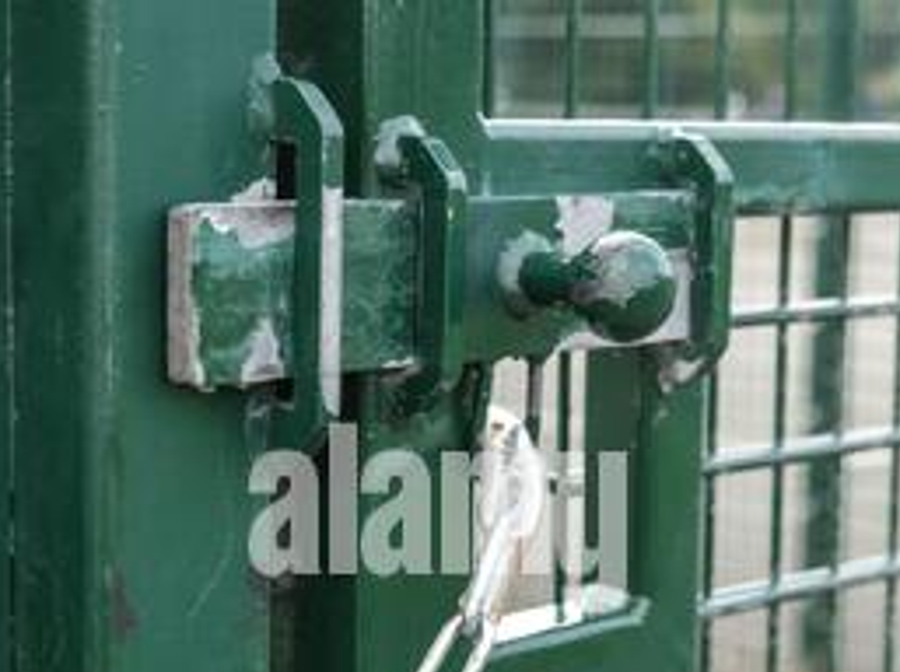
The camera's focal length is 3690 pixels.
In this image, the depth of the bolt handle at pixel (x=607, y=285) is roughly 4.8ft.
